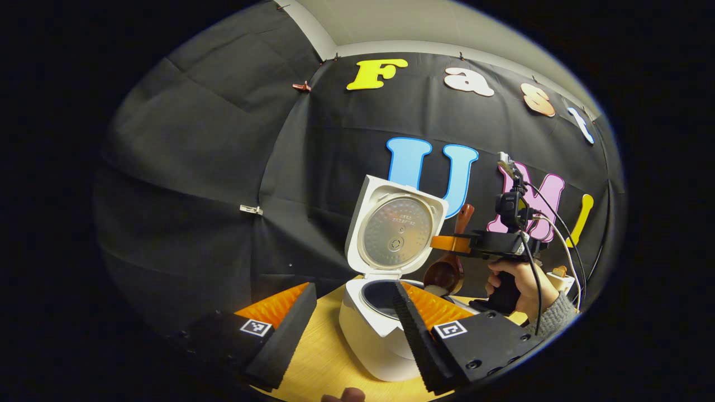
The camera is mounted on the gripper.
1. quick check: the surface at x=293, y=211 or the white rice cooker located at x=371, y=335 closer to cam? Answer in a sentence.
The nearer to the camera, of the surface at x=293, y=211 and the white rice cooker located at x=371, y=335, is the white rice cooker located at x=371, y=335.
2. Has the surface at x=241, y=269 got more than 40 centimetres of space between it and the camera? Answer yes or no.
Yes
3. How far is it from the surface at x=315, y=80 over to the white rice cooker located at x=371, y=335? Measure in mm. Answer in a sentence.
A string stretched from the surface at x=315, y=80 to the white rice cooker located at x=371, y=335 would measure 1230 millimetres.
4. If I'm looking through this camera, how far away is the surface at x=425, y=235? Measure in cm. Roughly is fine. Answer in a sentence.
Measured from the camera, the surface at x=425, y=235 is 45 centimetres away.
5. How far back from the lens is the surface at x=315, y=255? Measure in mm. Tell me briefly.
The depth of the surface at x=315, y=255 is 746 millimetres.
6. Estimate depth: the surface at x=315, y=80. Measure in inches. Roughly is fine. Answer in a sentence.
The estimated depth of the surface at x=315, y=80 from the camera is 31 inches.
